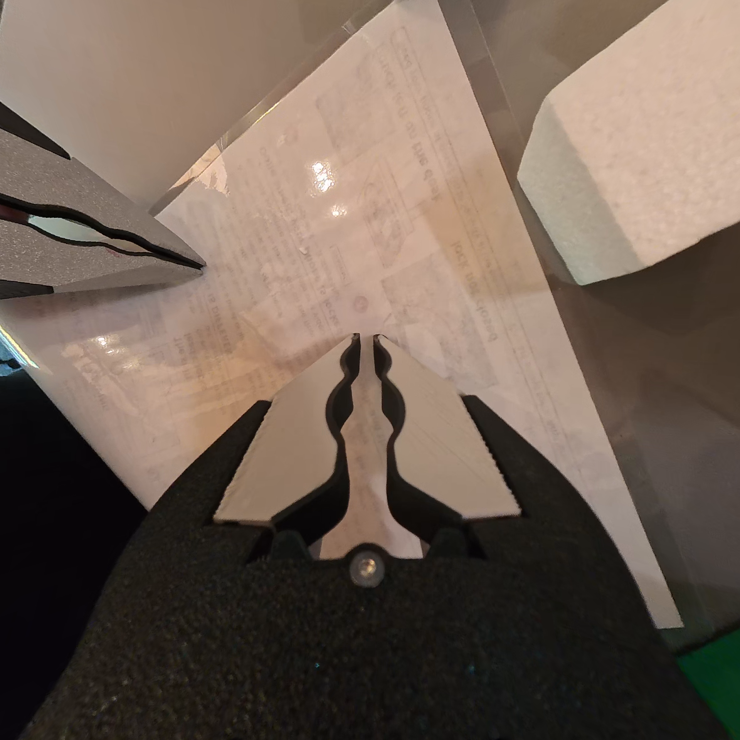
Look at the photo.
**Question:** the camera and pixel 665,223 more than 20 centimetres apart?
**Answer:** No

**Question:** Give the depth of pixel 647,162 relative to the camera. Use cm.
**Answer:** About 7.2 centimetres

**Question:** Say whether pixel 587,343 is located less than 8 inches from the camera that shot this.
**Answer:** Yes

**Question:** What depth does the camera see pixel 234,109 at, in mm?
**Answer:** About 159 millimetres

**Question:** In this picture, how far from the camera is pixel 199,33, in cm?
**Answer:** About 15.8 centimetres

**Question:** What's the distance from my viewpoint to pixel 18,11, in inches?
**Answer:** About 7.7 inches

